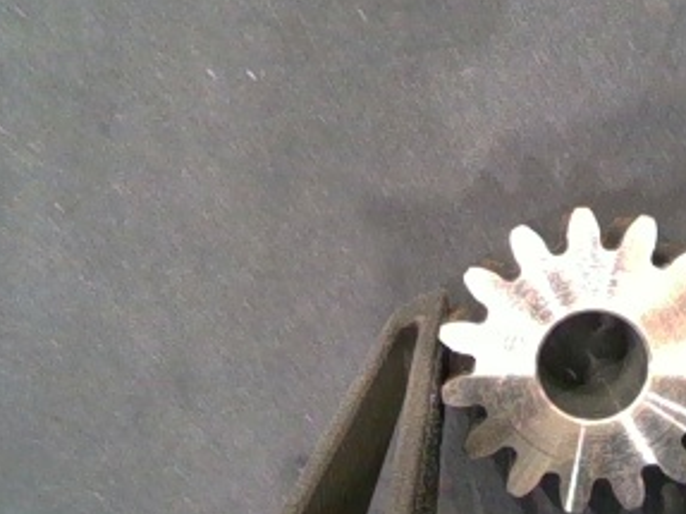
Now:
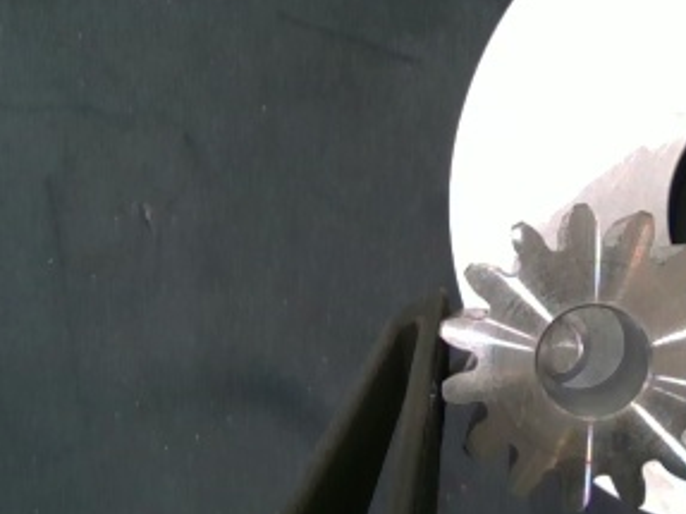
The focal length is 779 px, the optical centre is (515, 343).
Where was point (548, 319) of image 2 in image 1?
moved
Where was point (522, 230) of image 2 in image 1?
moved
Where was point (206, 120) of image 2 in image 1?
out of view
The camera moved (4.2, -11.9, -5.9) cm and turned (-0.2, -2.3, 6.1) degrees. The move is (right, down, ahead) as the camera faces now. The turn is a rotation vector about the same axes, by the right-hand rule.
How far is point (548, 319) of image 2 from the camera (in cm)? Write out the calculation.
In image 1: it moved, so can't triangulate
Depth by eye ~ 10.7 cm
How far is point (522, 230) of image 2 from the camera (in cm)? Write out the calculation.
In image 1: it moved, so can't triangulate
Depth by eye ~ 10.8 cm
